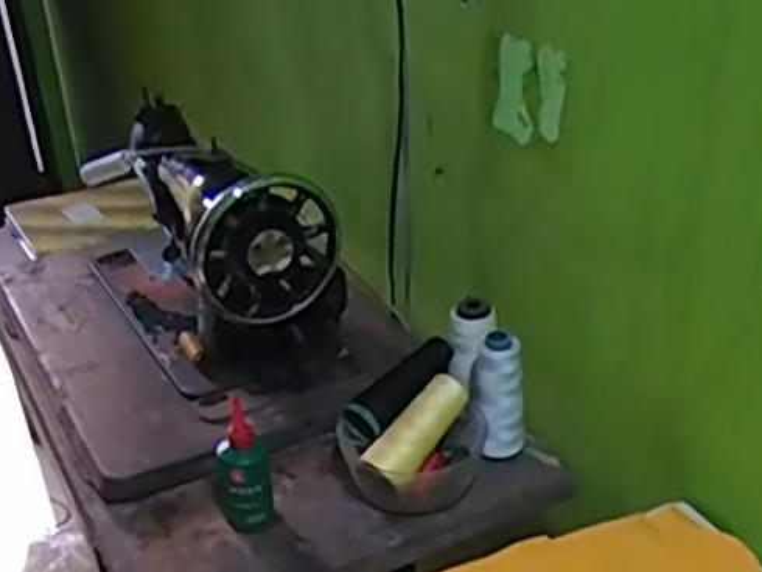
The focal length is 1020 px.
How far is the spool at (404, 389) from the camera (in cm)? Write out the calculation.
Edge pixels: (354, 428), (447, 341)
Physical span ≈ 10.9 cm
Apparent span = sqrt((447 - 354)^2 + (428 - 341)^2) = 127 px
Distance = focal length * physical span / apparent span = 1020 * 10.9 / 127 = 87.5 cm
